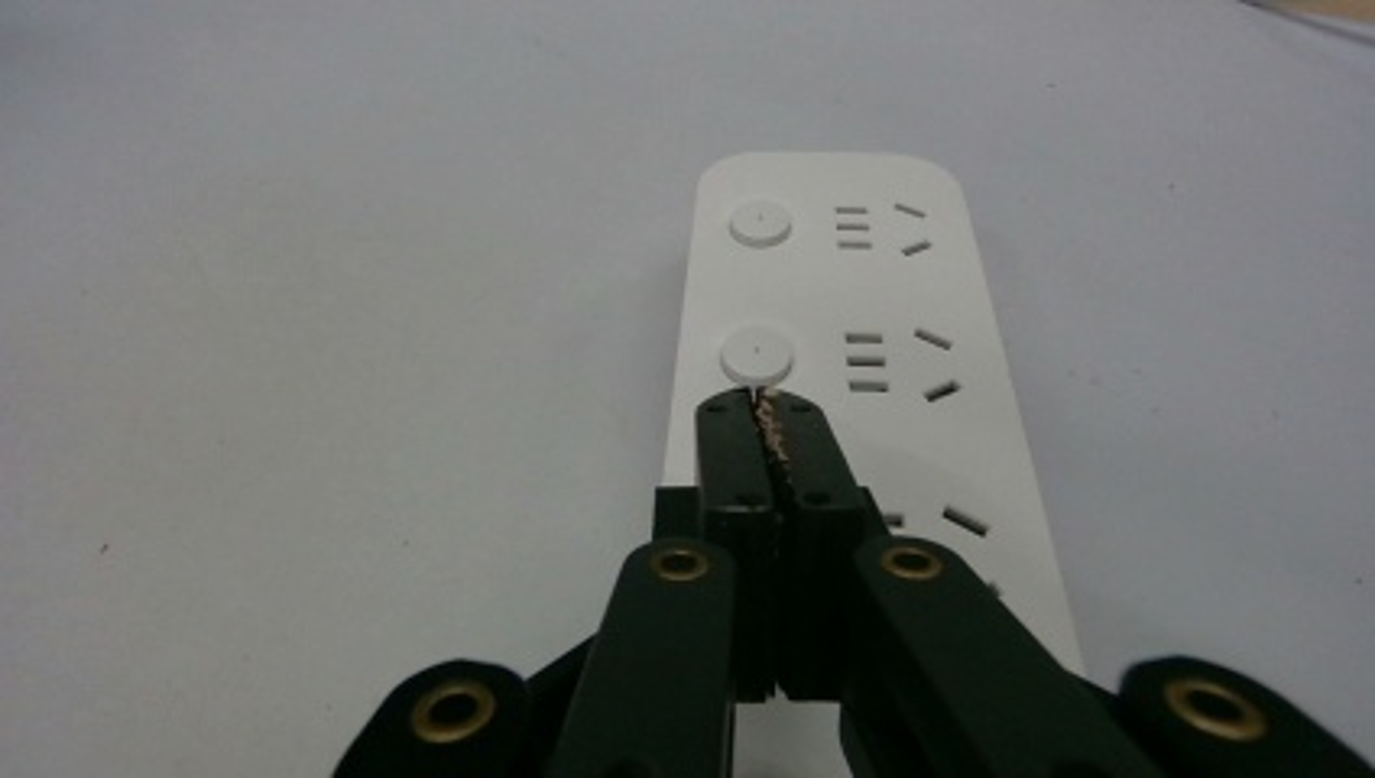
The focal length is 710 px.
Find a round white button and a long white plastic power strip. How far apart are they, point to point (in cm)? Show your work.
Round white button: at (757, 354), depth ≈ 14.2 cm
Long white plastic power strip: at (909, 290), depth ≈ 15.3 cm
Offset in the image plane ≈ 3.7 cm
Depth offset = 15.3 − 14.2 = 1.1 cm
Straight-line distance = √(offset in the image plane² + depth offset²) = √(3.7² + 1.1²) = 3.9 cm
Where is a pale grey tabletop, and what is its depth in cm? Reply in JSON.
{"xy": [325, 325], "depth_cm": 19.5}
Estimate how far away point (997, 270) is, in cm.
19.9
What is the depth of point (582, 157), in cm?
23.9
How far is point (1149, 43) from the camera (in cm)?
27.0
